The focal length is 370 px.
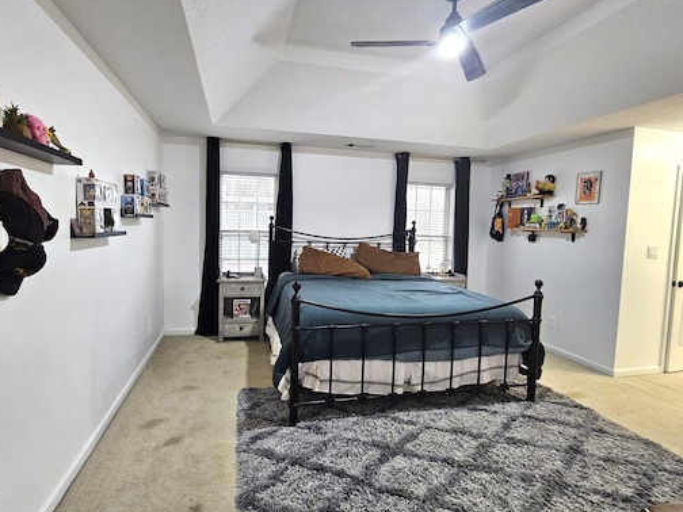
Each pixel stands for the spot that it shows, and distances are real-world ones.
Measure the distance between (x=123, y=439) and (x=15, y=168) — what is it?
1.69 m

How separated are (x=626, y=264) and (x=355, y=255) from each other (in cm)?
259

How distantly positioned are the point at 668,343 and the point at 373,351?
3190 millimetres

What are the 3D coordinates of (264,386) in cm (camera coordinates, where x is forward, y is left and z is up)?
(300, 63, -105)

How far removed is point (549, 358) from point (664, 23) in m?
3.01

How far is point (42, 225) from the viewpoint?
1311mm

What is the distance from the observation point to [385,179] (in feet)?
15.8

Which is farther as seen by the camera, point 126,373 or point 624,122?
point 624,122

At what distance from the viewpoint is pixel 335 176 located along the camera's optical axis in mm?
4626

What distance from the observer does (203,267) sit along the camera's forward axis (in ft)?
13.7

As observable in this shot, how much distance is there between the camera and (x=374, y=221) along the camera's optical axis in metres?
4.81

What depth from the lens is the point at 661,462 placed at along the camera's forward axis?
2.30 m

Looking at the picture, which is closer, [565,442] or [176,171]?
[565,442]

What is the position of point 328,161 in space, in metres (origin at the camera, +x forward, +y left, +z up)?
(4.58, 0.17, 1.17)

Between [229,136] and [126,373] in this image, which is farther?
[229,136]

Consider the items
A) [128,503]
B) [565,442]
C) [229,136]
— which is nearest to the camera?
[128,503]

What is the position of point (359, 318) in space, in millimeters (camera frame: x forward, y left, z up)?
(2604, -116, -430)

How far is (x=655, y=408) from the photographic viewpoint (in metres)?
3.06

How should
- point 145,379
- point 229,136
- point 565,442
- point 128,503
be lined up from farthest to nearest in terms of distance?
point 229,136 → point 145,379 → point 565,442 → point 128,503

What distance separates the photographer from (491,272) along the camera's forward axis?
17.3ft

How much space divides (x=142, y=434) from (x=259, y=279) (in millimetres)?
1986

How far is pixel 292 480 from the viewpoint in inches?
75.7

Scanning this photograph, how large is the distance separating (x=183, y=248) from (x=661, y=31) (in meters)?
4.42
